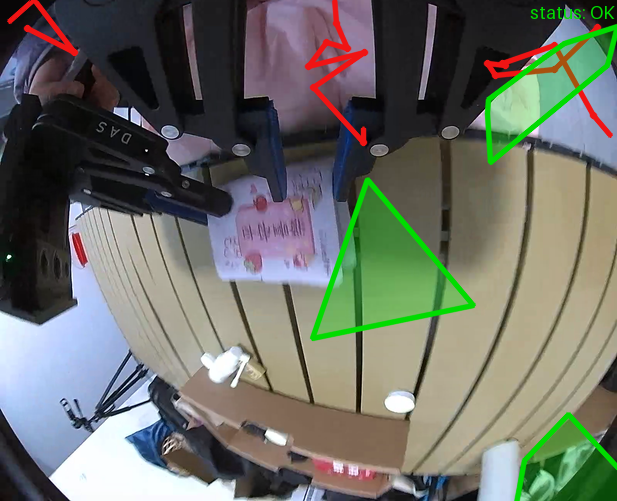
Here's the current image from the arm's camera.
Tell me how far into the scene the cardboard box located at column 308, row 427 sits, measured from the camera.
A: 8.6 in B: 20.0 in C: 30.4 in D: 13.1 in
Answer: A
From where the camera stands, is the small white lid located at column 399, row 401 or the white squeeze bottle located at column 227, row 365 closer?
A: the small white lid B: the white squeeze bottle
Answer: A
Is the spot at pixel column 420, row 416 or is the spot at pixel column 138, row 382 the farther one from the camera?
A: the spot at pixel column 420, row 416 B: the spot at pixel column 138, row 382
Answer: B
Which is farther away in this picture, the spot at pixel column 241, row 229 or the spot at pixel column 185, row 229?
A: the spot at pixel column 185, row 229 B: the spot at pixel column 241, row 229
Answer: A
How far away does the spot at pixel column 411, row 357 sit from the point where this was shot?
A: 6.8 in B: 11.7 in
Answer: A
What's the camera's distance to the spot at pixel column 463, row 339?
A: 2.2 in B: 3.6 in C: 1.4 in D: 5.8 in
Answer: D
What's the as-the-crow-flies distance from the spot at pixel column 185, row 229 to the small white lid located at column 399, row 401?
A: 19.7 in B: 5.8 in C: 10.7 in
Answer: C
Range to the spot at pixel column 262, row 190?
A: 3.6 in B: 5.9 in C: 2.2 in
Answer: B
